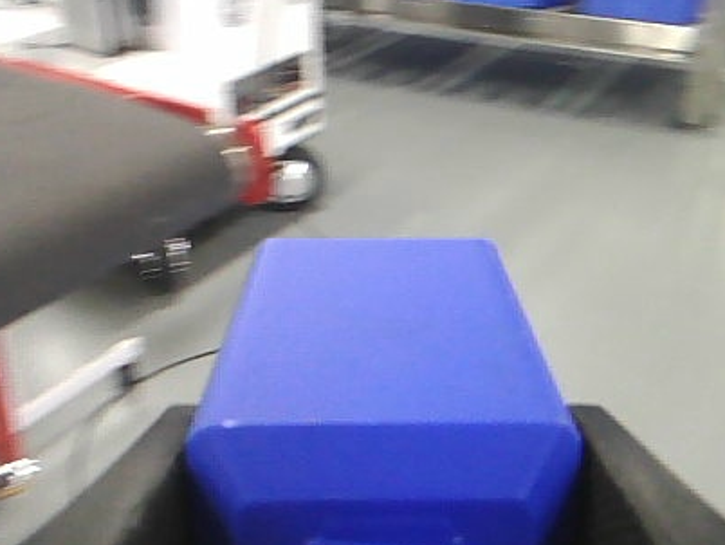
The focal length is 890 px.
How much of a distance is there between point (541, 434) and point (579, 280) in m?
1.968

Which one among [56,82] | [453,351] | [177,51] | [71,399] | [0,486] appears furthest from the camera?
[177,51]

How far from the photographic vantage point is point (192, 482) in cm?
10.3

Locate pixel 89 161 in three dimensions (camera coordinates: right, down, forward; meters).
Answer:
(-0.261, -0.106, 0.860)

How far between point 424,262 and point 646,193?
7.854ft

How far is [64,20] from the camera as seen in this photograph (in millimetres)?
2091

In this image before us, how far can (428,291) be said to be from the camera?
134 millimetres

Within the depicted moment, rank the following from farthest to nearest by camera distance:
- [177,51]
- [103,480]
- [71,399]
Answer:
[177,51], [71,399], [103,480]

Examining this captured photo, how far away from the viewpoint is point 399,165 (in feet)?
9.151

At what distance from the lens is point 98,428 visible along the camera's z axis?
1758mm

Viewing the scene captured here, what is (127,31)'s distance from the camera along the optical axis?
6.702 feet

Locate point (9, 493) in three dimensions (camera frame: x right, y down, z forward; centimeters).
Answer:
(-61.9, 38.9, 161.6)

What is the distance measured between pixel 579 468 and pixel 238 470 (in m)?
0.038

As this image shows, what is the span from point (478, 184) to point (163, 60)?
925mm

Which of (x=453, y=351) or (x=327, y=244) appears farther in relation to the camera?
(x=327, y=244)

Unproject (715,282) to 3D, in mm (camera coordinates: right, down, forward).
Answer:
(795, 22, 1990)

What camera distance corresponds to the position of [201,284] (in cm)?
221.5

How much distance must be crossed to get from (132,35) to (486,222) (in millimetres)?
967

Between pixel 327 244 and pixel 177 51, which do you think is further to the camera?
pixel 177 51

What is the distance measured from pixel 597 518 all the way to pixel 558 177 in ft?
8.162

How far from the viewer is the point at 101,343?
2010 mm

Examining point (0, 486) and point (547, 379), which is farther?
point (0, 486)

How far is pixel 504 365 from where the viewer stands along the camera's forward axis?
113 mm
